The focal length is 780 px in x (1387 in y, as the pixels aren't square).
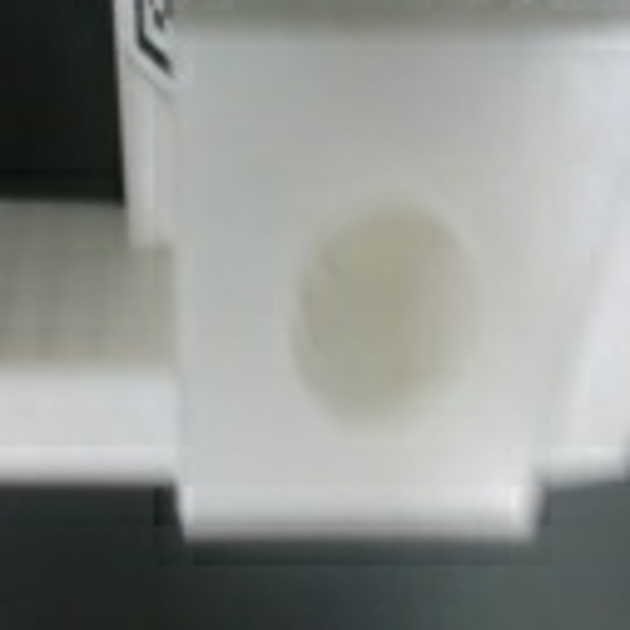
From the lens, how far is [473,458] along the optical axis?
12.3cm

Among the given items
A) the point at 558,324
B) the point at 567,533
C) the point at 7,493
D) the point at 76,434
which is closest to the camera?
the point at 558,324

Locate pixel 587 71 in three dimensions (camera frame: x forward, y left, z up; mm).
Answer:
(94, -31, 16)

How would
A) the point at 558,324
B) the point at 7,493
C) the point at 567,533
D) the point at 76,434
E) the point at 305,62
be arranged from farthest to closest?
1. the point at 567,533
2. the point at 7,493
3. the point at 76,434
4. the point at 558,324
5. the point at 305,62

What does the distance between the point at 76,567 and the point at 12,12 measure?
114 mm

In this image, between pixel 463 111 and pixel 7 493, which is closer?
pixel 463 111

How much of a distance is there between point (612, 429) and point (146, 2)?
0.111m

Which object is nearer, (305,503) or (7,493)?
(305,503)

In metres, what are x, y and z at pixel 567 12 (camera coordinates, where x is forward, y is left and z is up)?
(0.092, -0.029, 0.020)

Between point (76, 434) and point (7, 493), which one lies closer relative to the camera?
point (76, 434)

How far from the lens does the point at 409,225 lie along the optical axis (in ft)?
0.341

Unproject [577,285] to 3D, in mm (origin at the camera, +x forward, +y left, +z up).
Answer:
(108, -35, 2)

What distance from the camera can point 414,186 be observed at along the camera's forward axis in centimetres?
9.9

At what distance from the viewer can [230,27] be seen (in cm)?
8.7

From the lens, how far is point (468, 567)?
25.1 cm

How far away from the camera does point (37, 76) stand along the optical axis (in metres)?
0.161

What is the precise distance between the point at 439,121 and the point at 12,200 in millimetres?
115

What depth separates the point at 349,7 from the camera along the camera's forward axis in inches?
3.53

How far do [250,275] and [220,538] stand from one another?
0.140m

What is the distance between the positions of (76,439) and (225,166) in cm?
8.5

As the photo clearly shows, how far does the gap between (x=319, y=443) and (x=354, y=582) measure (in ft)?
0.447

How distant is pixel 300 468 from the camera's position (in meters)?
0.121

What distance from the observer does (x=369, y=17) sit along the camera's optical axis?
8.9 centimetres
